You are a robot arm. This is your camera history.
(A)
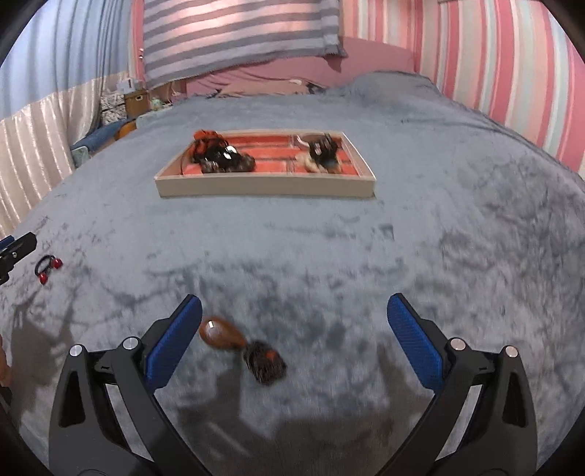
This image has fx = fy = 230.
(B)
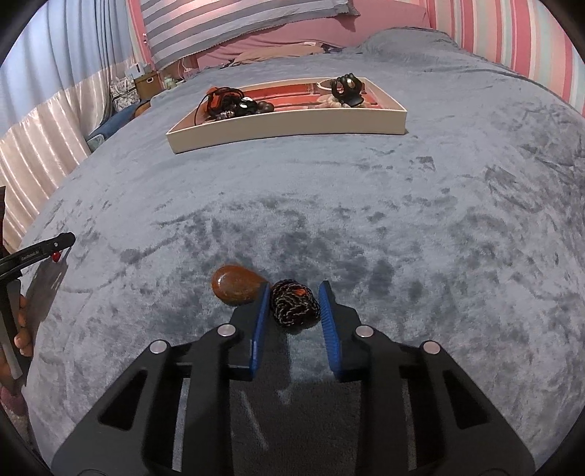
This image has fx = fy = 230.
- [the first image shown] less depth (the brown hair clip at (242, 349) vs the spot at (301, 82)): the brown hair clip at (242, 349)
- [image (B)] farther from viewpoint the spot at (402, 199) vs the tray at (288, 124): the tray at (288, 124)
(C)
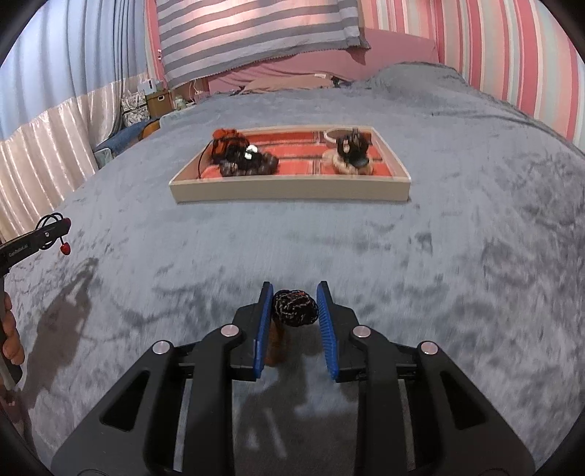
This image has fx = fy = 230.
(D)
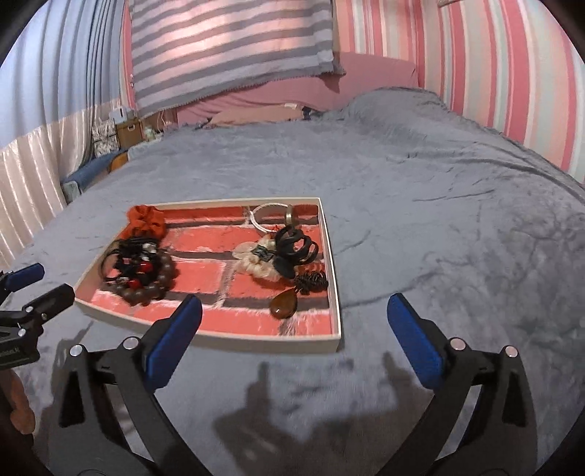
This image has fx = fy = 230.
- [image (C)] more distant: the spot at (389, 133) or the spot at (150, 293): the spot at (389, 133)
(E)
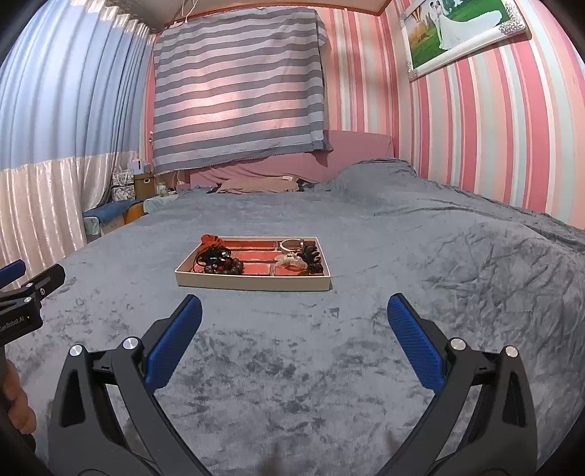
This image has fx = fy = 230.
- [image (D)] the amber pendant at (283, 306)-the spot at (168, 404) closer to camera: the spot at (168, 404)
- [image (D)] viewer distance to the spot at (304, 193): 43.8 cm
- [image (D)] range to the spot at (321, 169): 55.3 cm
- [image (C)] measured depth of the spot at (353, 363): 6.3 cm
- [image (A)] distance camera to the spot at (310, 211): 28.4 cm
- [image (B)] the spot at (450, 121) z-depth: 26.4 cm
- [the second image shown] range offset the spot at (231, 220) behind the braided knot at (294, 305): 5.9 cm
